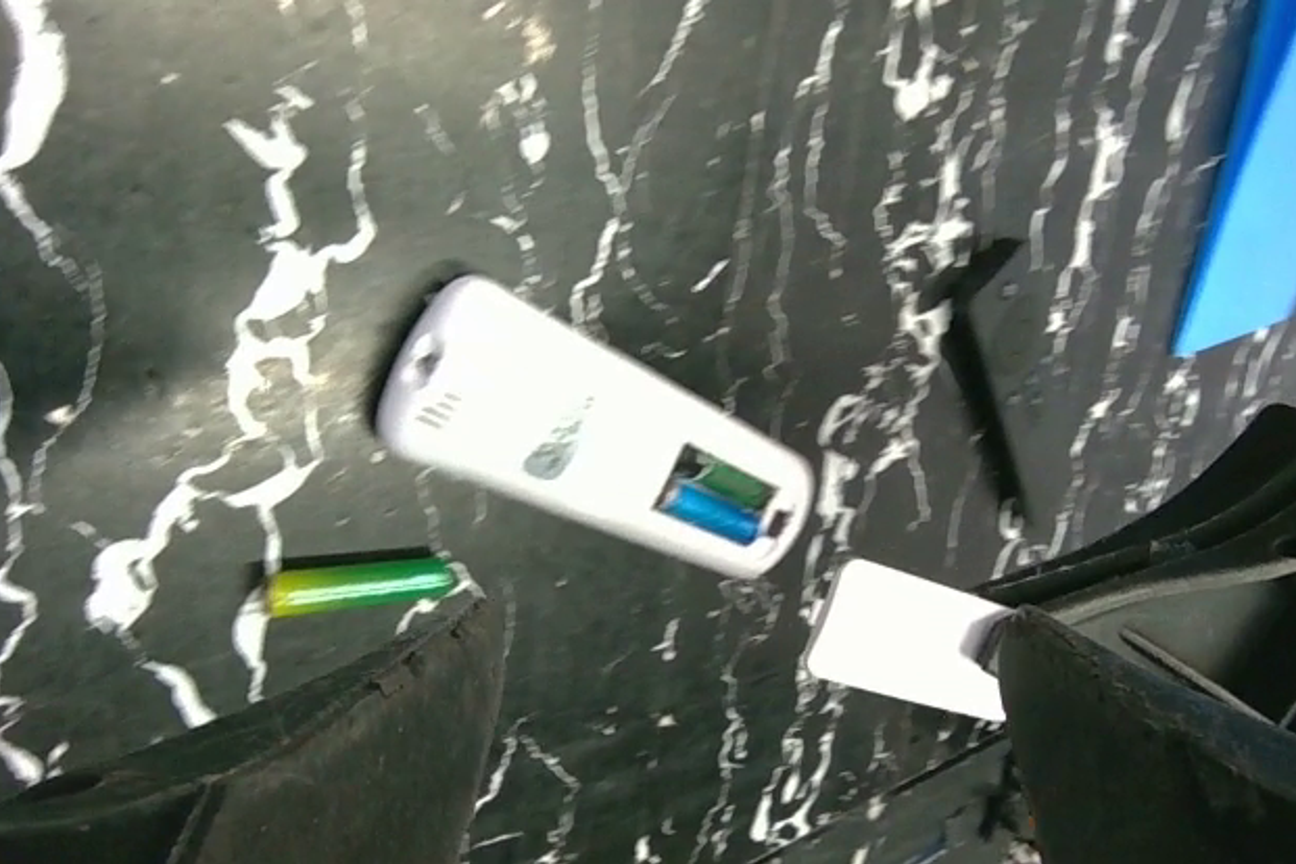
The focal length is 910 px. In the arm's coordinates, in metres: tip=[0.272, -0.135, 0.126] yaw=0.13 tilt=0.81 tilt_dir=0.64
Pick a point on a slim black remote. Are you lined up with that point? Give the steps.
Slim black remote: at (986, 385)
Going straight down, the gripper lands at: (482, 440)
Offset right in the image ≈ 0.217 m
Offset up in the image ≈ -0.045 m, ignoring height (the point only appears above the landing spot because of the viewpoint)
Image right, in the arm's axes = (cos(yaw), sin(yaw)) = (cos(0.13), sin(0.13)) = (0.992, 0.130)
Image up, in the arm's axes = (-sin(yaw), cos(yaw)) = (-0.130, 0.992)
Move = offset right * image right + offset up * image up = 0.217 * (0.992, 0.130) + (-0.045) * (-0.130, 0.992) = (0.221, -0.016) m
New position = tip + move = (0.272, -0.135) + (0.221, -0.016) = (0.493, -0.151) m
Length of the move = sqrt(0.221^2 + (-0.016)^2) = 0.222 m
Lined up (within 0.02 m)? 0.222 >= 0.02, so no
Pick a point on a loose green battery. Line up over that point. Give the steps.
Loose green battery: at (360, 587)
Going straight down, the gripper lands at: (482, 440)
Offset right in the image ≈ -0.030 m
Offset up in the image ≈ -0.032 m
Image right, in the arm's axes = (cos(yaw), sin(yaw)) = (cos(0.13), sin(0.13)) = (0.992, 0.130)
Image up, in the arm's axes = (-sin(yaw), cos(yaw)) = (-0.130, 0.992)
Move = offset right * image right + offset up * image up = -0.030 * (0.992, 0.130) + (-0.032) * (-0.130, 0.992) = (-0.026, -0.036) m
New position = tip + move = (0.272, -0.135) + (-0.026, -0.036) = (0.246, -0.171) m
Length of the move = sqrt((-0.026)^2 + (-0.036)^2) = 0.044 m
Lined up before moving (within 0.02 m)? 0.044 >= 0.02, so no
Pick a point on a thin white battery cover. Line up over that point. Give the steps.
Thin white battery cover: at (906, 637)
Going straight down, the gripper lands at: (482, 440)
Offset right in the image ≈ 0.050 m
Offset up in the image ≈ -0.032 m
Image right, in the arm's axes = (cos(yaw), sin(yaw)) = (cos(0.13), sin(0.13)) = (0.992, 0.130)
Image up, in the arm's axes = (-sin(yaw), cos(yaw)) = (-0.130, 0.992)
Move = offset right * image right + offset up * image up = 0.050 * (0.992, 0.130) + (-0.032) * (-0.130, 0.992) = (0.054, -0.025) m
New position = tip + move = (0.272, -0.135) + (0.054, -0.025) = (0.326, -0.160) m
Length of the move = sqrt(0.054^2 + (-0.025)^2) = 0.060 m
Lined up before moving (within 0.02 m)? 0.060 >= 0.02, so no
